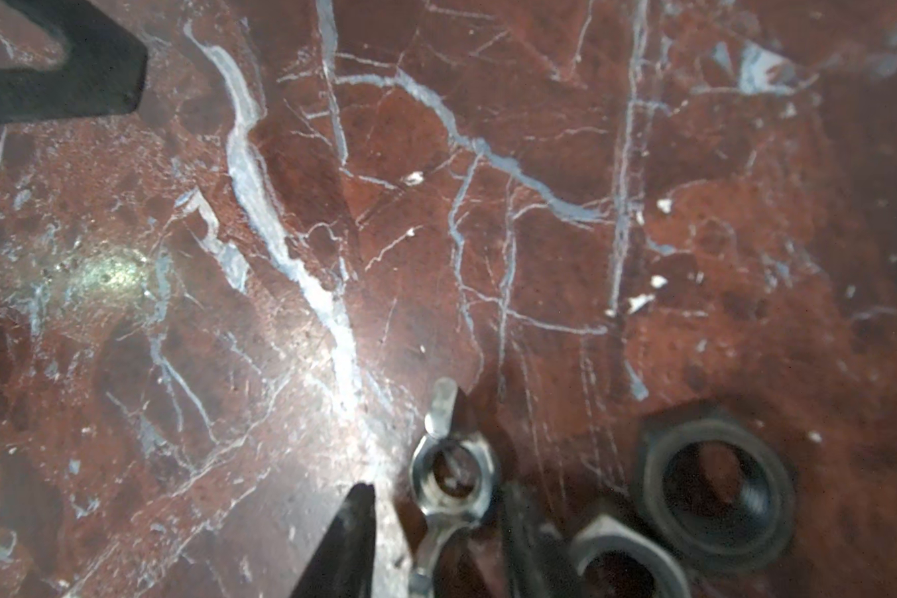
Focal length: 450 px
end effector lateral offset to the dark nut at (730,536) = 0.051 m right
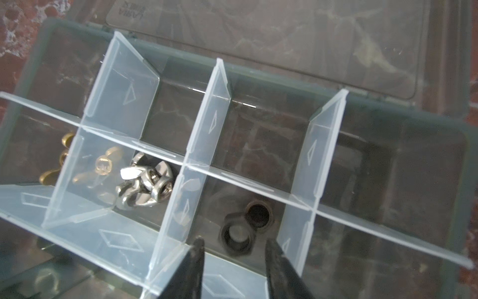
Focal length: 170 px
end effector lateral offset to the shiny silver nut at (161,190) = 0.057 m left
